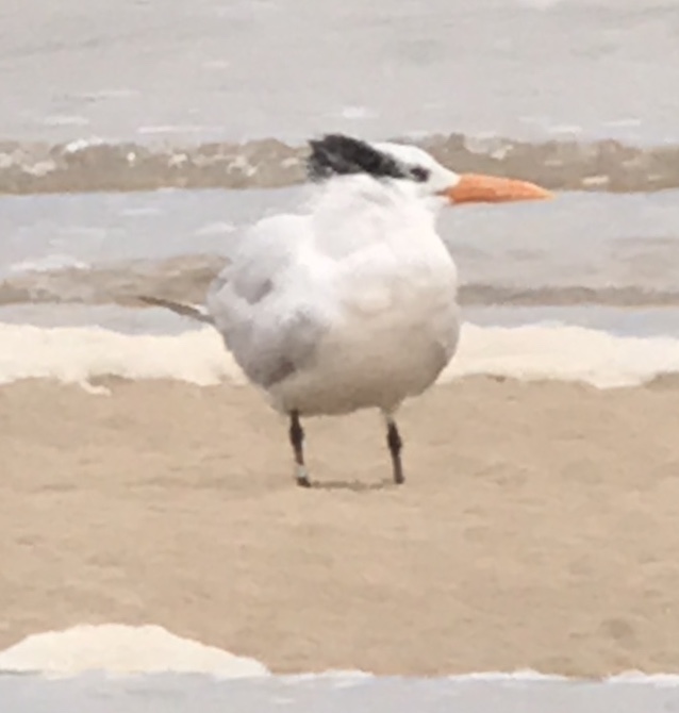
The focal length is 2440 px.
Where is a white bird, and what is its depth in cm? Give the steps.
Pixel: (349, 287)
Edges: (272, 405), (432, 160)
Apparent size = √((432 - 272)² + (405 - 160)²) = 293 px
Actual size ≈ 17.5 cm
Distance from the camera = focal length × actual size / apparent size = 2440 × 17.5 / 293 = 145.7 cm
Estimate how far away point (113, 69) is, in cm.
181.9
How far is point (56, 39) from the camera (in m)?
1.82
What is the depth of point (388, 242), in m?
1.45
